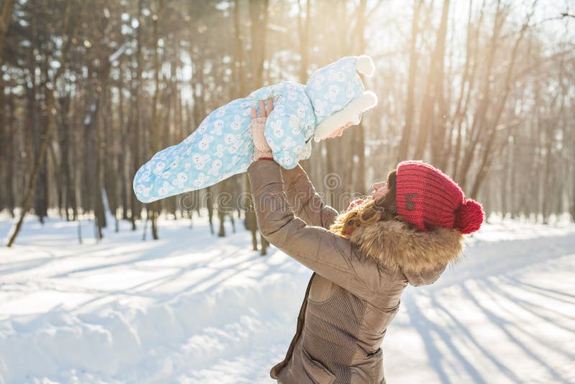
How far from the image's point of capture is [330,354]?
1.71 m

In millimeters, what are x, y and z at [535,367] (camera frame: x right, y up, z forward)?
(2196, -1548, 3902)

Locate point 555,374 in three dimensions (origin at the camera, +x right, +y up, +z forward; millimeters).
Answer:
(2250, -1527, 3697)

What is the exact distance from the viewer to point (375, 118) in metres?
26.1

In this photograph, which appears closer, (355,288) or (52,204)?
(355,288)

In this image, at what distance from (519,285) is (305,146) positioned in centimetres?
694

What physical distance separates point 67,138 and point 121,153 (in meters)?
2.96

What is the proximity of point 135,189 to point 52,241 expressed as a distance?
10.9 m

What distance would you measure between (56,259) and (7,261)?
2.66ft

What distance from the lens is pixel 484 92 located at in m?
13.7

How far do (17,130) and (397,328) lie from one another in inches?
1081

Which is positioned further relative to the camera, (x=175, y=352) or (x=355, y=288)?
(x=175, y=352)

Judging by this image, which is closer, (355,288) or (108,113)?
(355,288)

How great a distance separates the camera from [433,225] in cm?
170

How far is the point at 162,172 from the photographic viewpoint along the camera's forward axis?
2.20m

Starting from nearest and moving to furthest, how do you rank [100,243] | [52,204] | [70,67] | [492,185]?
1. [100,243]
2. [70,67]
3. [52,204]
4. [492,185]

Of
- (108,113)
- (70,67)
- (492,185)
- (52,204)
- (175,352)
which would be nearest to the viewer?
(175,352)

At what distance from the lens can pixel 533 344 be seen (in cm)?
446

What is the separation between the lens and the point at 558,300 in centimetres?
629

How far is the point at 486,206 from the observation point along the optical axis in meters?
30.3

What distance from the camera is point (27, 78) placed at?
72.8ft

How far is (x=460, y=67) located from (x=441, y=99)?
389 centimetres

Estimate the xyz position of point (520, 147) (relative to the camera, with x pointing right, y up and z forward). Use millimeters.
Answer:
(16222, 3124, 30688)
